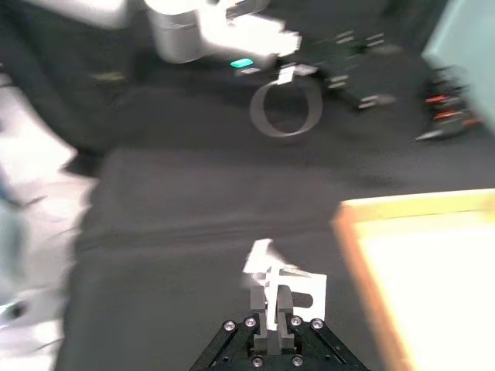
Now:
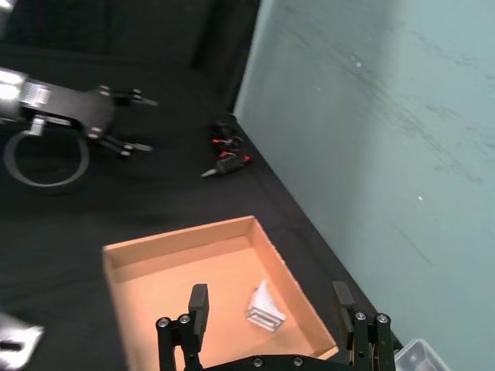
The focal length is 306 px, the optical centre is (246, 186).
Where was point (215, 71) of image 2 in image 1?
[407, 21]
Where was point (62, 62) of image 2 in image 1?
hidden
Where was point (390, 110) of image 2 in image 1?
out of view
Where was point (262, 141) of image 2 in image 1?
hidden
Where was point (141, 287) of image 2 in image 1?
[374, 248]
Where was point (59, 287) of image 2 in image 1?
[299, 234]
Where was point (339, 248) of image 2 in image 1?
out of view
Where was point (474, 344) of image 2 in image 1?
out of view
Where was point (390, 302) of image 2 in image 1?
out of view
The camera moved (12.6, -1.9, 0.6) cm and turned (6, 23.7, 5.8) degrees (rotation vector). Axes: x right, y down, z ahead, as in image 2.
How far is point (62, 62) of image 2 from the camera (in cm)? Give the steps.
Match in image 1: hidden, so can't triangulate
Depth by eye ~ 64.6 cm
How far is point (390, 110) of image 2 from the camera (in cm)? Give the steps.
Match in image 1: out of view, so can't triangulate
Depth by eye ~ 67.1 cm
